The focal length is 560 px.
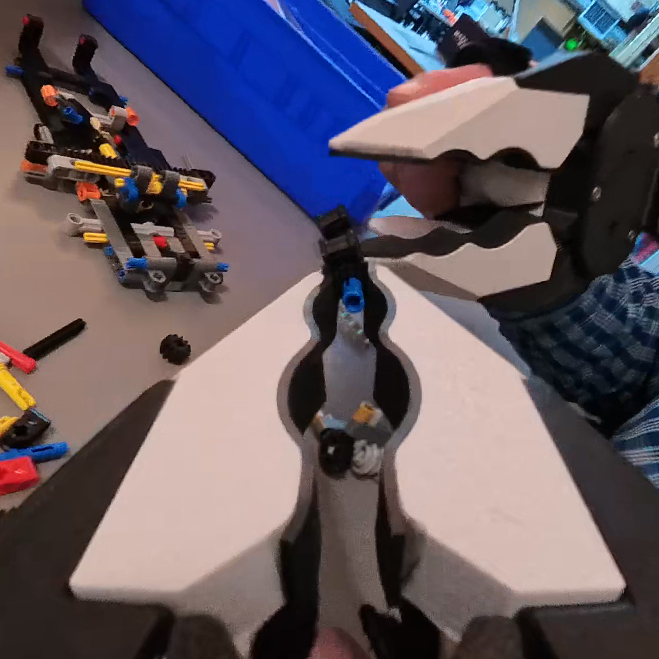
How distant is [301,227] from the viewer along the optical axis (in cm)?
43.5

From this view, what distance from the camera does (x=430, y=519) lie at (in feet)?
0.232

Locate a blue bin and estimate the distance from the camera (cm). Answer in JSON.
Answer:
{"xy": [232, 54], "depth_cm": 41.7}

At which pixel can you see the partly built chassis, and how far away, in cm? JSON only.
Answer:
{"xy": [124, 183], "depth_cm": 28.3}

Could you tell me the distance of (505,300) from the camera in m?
0.209

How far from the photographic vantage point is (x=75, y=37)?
0.414 meters

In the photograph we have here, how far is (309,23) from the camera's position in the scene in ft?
1.905

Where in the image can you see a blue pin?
[351, 296]

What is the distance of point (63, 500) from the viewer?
0.075m

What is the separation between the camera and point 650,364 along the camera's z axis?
366mm

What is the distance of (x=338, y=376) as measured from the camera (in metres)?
0.330
